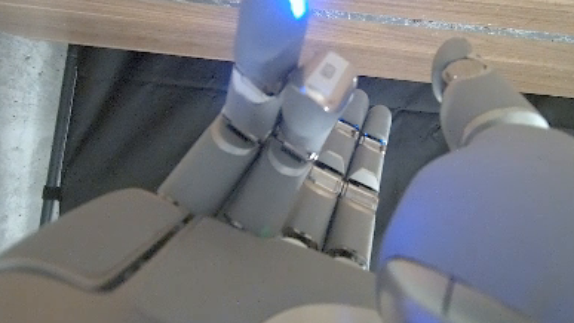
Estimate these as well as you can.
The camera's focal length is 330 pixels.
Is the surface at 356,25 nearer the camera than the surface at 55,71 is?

Yes.

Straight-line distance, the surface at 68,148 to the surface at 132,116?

13.8 centimeters.

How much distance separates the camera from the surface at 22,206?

68.7 centimeters.

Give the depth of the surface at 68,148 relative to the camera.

68.7 centimeters.

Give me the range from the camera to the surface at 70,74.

68.2 centimeters.

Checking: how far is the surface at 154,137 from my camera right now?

67.4 centimeters.

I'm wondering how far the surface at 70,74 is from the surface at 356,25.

57.9 centimeters.

